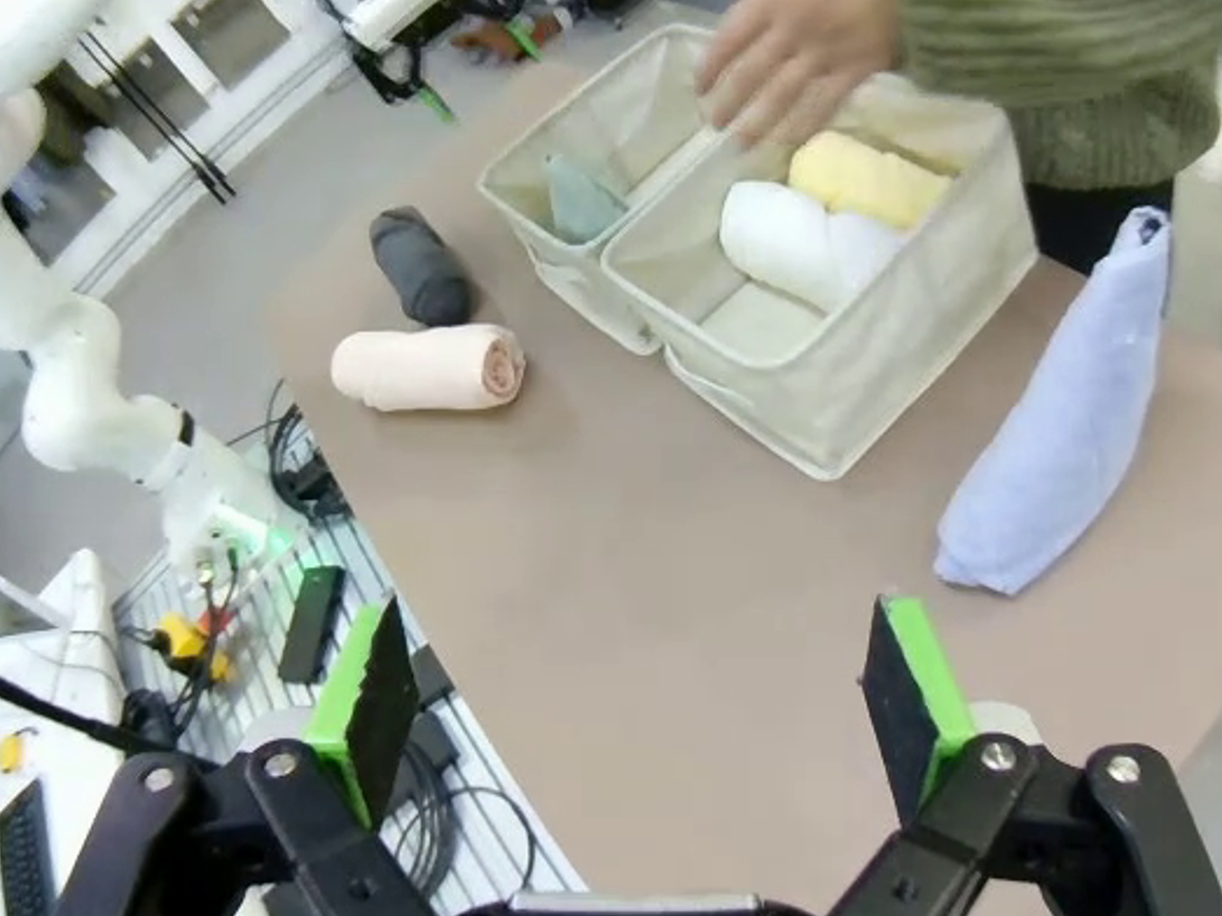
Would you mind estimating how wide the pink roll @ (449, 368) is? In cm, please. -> 7.5 centimetres
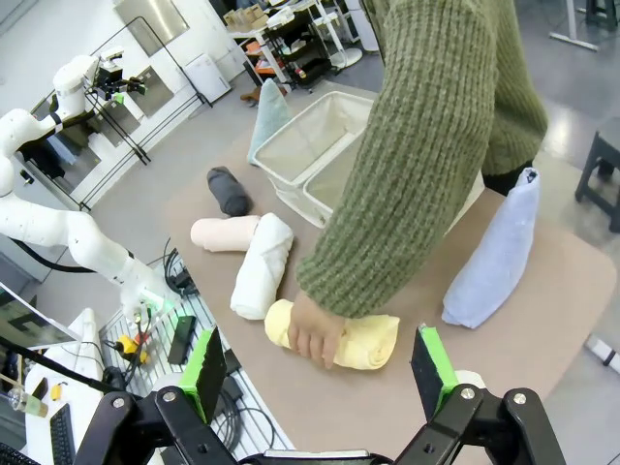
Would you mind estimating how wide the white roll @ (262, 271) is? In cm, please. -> 8.2 centimetres
